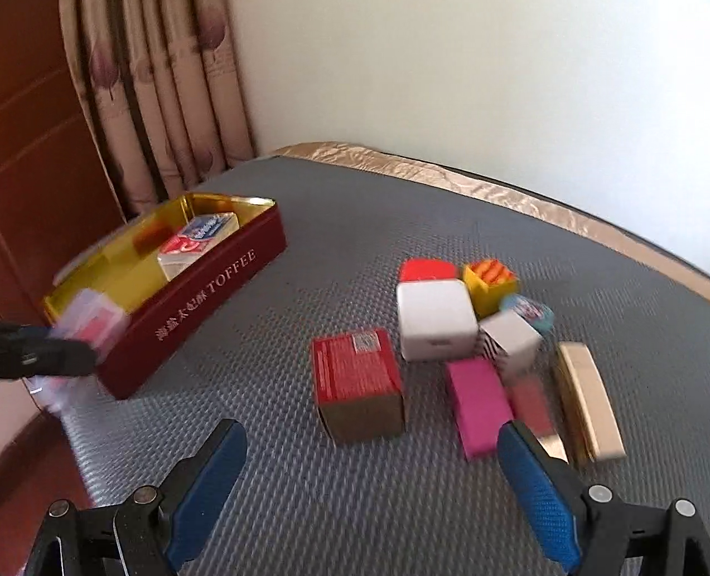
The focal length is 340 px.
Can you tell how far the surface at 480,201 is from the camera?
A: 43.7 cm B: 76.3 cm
A
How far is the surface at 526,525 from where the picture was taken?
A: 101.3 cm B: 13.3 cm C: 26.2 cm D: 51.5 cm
B
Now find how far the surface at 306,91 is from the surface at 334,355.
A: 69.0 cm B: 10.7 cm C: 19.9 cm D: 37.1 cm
A
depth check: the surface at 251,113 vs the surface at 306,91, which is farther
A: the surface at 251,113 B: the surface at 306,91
A
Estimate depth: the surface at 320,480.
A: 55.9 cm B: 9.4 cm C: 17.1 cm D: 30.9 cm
C
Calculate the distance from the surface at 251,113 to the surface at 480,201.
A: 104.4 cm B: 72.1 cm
B
